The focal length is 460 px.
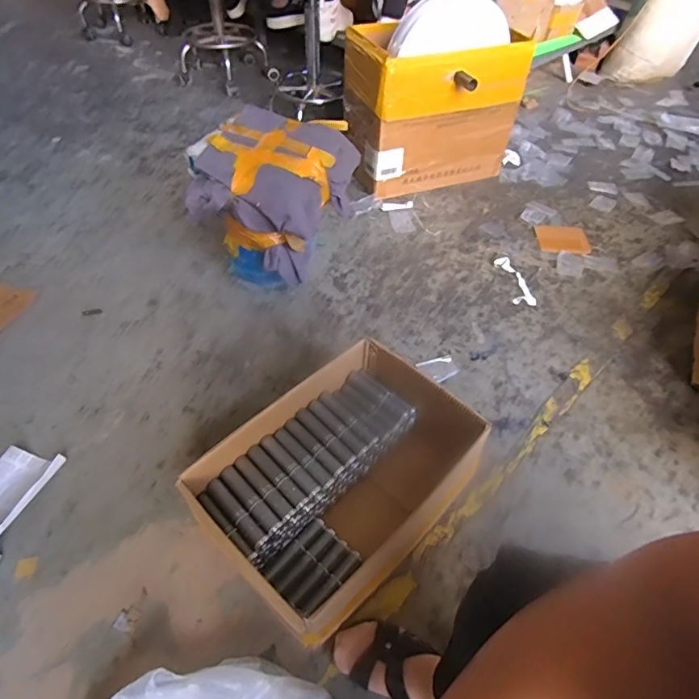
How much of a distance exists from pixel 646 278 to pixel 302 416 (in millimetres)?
1008

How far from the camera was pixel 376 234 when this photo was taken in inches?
51.35

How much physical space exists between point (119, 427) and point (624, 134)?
1.937 metres

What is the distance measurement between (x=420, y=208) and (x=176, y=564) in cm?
111.8

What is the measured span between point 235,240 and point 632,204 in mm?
1218

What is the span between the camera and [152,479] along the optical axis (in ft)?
2.686

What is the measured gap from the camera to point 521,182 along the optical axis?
1.474 m

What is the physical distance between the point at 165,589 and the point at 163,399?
358 millimetres

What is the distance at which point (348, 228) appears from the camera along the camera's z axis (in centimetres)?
130.0

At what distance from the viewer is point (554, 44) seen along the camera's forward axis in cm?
190.0

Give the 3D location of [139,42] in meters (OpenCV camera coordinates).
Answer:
(-0.953, -1.392, 2.106)

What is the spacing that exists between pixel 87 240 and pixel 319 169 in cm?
70.3

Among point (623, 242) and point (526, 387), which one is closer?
point (526, 387)

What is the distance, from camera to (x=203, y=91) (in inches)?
70.66

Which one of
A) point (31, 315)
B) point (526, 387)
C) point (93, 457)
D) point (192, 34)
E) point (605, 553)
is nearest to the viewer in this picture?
point (605, 553)

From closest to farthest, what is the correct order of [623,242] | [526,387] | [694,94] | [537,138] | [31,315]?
1. [526,387]
2. [31,315]
3. [623,242]
4. [537,138]
5. [694,94]

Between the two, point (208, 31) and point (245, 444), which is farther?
point (208, 31)

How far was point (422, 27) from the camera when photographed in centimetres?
117.1

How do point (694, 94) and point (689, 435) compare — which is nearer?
point (689, 435)

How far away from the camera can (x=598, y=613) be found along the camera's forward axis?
22.8 centimetres

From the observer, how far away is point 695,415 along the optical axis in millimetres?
931

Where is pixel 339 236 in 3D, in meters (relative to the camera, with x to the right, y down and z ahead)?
(-0.028, -0.314, 1.285)

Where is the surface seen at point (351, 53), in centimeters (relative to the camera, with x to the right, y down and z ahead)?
(0.5, -79.3, 124.6)
